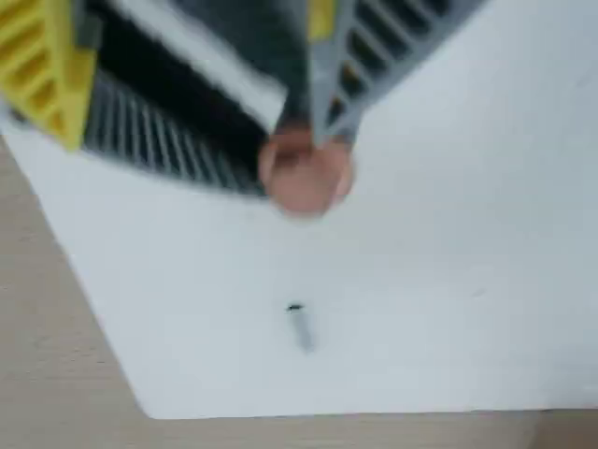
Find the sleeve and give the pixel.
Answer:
[305, 177]

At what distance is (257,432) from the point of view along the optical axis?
0.998ft
